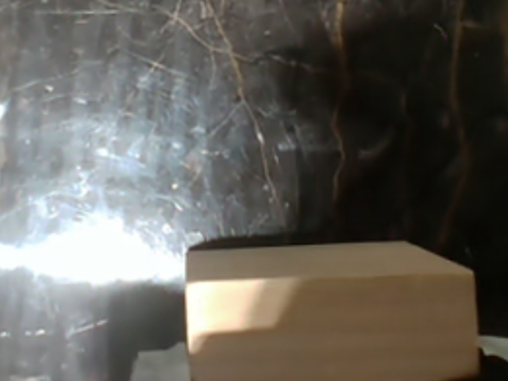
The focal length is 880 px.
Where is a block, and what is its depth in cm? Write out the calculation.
Pixel: (333, 325)
Edges: (189, 347), (475, 334)
Apparent size = √((475 − 189)² + (347 − 334)²) = 286 px
True size ≈ 6.2 cm
Distance = focal length × true size ÷ apparent size = 880 × 6.2 ÷ 286 = 19.1 cm
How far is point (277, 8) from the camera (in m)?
0.248
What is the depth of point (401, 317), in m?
0.190
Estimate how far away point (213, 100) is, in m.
0.249
